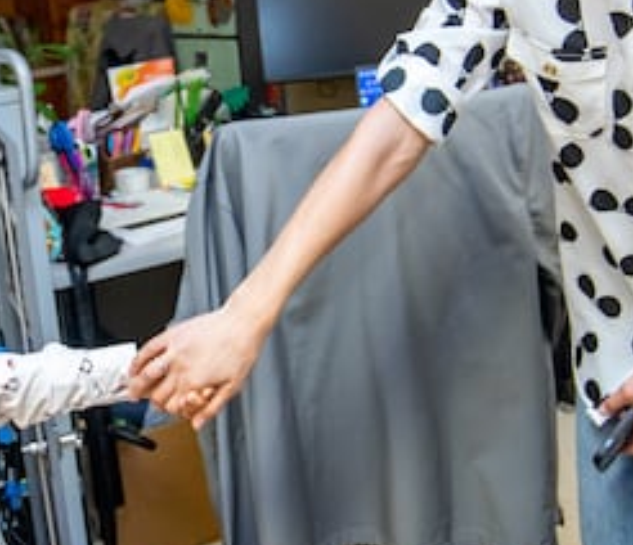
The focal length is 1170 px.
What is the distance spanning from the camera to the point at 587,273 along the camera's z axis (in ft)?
4.61

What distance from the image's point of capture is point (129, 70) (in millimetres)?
2675

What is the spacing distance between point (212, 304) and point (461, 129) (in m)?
0.44

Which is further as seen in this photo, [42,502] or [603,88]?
[42,502]

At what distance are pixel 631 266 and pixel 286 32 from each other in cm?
164

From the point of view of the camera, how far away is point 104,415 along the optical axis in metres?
2.30

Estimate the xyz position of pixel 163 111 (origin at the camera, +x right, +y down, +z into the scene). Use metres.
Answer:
(-0.35, -0.37, 2.71)

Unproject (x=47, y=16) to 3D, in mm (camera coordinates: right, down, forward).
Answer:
(-1356, -1298, 5971)

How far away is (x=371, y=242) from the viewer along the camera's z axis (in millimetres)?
1670

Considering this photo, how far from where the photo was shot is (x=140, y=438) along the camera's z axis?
226 cm

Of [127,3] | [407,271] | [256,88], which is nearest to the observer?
[407,271]

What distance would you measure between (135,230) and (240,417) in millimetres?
697

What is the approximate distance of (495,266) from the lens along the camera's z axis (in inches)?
67.3

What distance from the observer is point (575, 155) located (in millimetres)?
1345

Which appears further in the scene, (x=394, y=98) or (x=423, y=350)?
(x=423, y=350)

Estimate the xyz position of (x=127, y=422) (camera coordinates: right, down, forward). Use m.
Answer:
(-0.36, 0.28, 2.26)

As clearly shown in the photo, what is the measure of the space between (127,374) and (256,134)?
45 centimetres

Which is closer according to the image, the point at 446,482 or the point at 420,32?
the point at 420,32

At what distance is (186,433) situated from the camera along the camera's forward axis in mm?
2459

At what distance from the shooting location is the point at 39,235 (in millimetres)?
1938

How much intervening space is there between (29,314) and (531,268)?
0.80 m

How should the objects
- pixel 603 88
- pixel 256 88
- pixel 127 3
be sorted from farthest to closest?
pixel 127 3 > pixel 256 88 > pixel 603 88

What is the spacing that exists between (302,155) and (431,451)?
1.59ft
